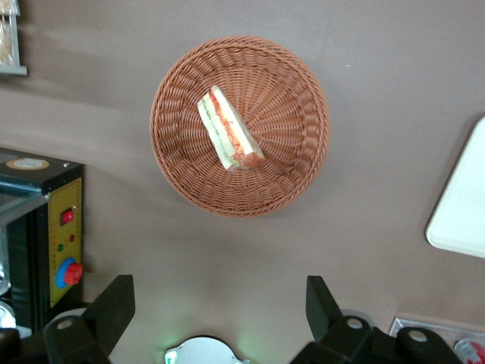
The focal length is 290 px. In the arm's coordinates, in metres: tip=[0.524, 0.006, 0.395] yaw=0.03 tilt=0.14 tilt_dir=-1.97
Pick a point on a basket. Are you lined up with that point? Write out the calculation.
Basket: at (295, 163)
Going straight down, the gripper lands at: (245, 167)
Error right in the picture ~ 0.084 m
Error up in the picture ~ -0.018 m
Picture right, in the arm's axes = (cos(yaw), sin(yaw)) = (cos(0.03), sin(0.03)) = (1.000, 0.030)
Picture up, in the arm's axes = (-sin(yaw), cos(yaw)) = (-0.030, 1.000)
Move = error right * picture right + error up * picture up = 0.084 * (1.000, 0.030) + (-0.018) * (-0.030, 1.000) = (0.085, -0.015) m
Target = tip + move = (0.524, 0.006) + (0.085, -0.015) = (0.609, -0.009) m
Distance to move = sqrt(0.085**2 + (-0.015)**2) = 0.086 m
Lined up (within 0.02 m)? 0.086 >= 0.02, so no
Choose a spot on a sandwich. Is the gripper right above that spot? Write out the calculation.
Sandwich: at (229, 130)
Going straight down, the gripper lands at: (245, 167)
Error right in the picture ~ -0.024 m
Error up in the picture ~ 0.051 m
Picture right, in the arm's axes = (cos(yaw), sin(yaw)) = (cos(0.03), sin(0.03)) = (1.000, 0.030)
Picture up, in the arm's axes = (-sin(yaw), cos(yaw)) = (-0.030, 1.000)
Move = error right * picture right + error up * picture up = -0.024 * (1.000, 0.030) + 0.051 * (-0.030, 1.000) = (-0.026, 0.050) m
Target = tip + move = (0.524, 0.006) + (-0.026, 0.050) = (0.498, 0.056) m
Distance to move = sqrt((-0.026)**2 + 0.050**2) = 0.056 m
Lined up (within 0.02 m)? 0.056 >= 0.02, so no
